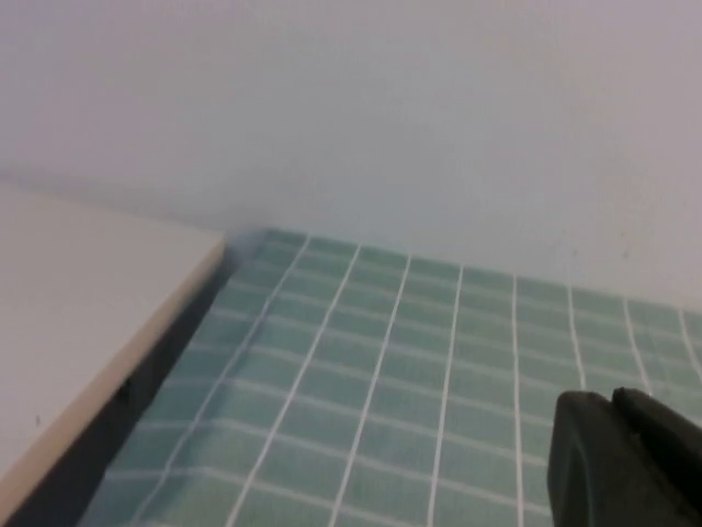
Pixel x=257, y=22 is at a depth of 59.6 cm.
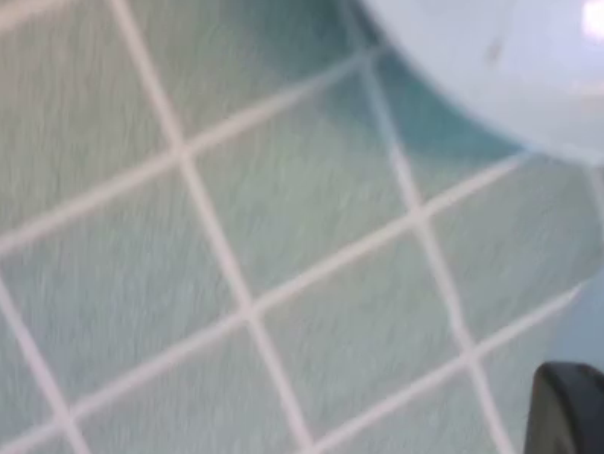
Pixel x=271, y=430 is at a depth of 22.1 cm.
